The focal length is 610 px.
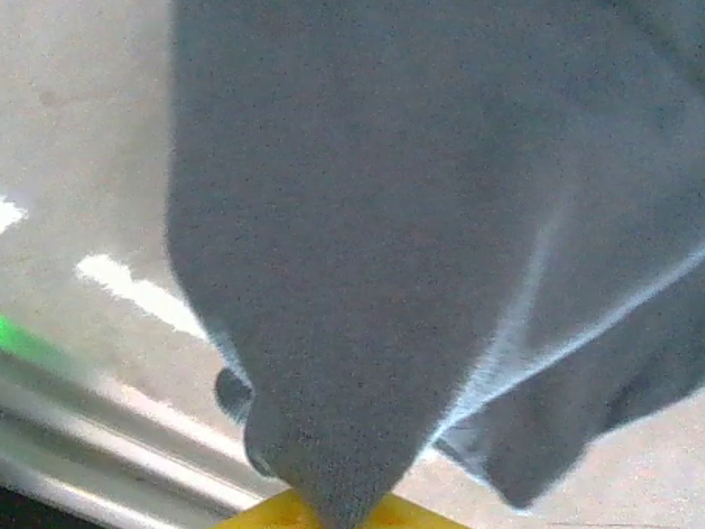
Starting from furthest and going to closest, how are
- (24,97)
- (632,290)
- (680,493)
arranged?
(680,493)
(632,290)
(24,97)

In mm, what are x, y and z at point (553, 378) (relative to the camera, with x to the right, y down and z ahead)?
(59, 34, 181)

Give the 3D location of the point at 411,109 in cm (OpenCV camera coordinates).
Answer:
(1.4, -3.8, 15.2)

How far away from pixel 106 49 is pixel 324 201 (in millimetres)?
61

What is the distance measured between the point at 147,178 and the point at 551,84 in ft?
0.338

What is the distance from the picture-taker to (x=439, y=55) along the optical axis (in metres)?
0.150

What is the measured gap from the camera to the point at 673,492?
0.219 meters

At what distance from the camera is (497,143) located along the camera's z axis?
0.513 feet

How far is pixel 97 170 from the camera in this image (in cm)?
14.5

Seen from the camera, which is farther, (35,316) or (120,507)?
(120,507)

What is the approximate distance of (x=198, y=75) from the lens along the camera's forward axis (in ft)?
0.469

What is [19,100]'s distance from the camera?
0.450 feet

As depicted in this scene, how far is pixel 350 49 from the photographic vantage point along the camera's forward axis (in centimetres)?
14.6

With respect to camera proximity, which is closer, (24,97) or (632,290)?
(24,97)

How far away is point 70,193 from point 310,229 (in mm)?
59

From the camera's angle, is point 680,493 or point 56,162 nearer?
point 56,162

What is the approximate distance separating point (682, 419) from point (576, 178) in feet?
0.340

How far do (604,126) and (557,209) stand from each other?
2.4 cm

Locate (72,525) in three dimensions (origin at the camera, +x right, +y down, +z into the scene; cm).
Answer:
(-8.3, 7.8, 17.5)

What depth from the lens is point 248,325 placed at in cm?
14.8

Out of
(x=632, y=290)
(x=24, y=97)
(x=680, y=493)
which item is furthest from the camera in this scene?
(x=680, y=493)

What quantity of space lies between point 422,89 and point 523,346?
73mm

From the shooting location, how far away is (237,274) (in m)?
0.152
